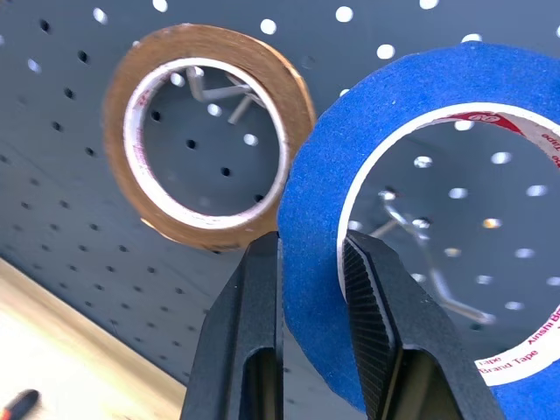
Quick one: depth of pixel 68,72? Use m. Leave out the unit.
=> 0.183
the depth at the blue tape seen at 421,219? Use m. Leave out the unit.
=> 0.163
